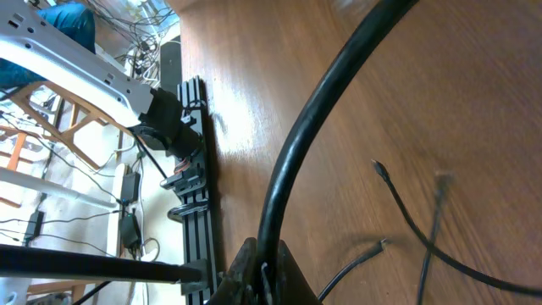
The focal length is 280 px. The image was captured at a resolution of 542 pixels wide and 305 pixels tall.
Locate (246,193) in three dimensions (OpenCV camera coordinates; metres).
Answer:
(-0.040, 0.074, 0.492)

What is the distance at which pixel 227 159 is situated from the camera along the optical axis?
541 mm

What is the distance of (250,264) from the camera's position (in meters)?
0.07

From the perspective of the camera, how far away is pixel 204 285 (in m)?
0.42

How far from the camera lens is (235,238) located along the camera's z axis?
18.24 inches

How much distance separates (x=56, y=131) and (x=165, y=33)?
1298mm

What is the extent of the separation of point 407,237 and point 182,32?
2.568 feet

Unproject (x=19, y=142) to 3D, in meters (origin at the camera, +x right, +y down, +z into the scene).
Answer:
(-1.892, -0.072, 2.065)

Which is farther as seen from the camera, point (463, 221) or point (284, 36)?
point (284, 36)

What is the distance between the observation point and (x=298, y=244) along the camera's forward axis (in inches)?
16.46

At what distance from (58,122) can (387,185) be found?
9.281 feet

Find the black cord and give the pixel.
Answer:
(313, 127)

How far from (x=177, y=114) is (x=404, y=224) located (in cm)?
39.2

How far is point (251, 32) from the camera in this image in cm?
68.2

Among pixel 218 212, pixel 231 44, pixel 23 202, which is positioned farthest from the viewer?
pixel 23 202

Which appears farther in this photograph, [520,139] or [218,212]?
[218,212]

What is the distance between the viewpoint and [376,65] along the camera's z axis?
19.71 inches

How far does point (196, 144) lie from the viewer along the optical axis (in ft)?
1.75
